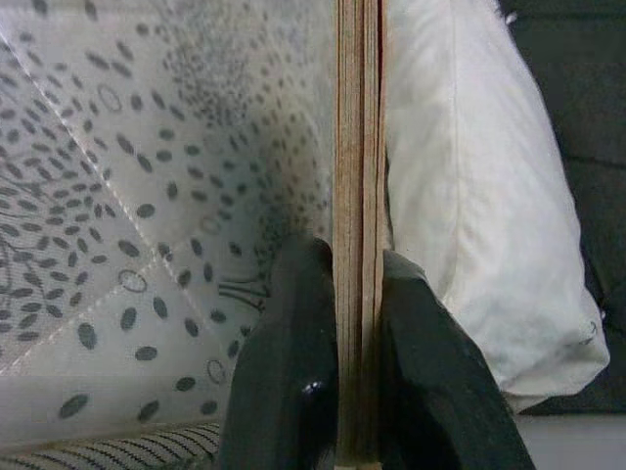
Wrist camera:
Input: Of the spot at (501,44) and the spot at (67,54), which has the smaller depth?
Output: The spot at (67,54)
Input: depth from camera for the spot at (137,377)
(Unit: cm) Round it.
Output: 14 centimeters
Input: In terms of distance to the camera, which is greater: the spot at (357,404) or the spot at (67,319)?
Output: The spot at (67,319)
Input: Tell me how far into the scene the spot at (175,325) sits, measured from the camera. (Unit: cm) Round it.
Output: 15 centimeters
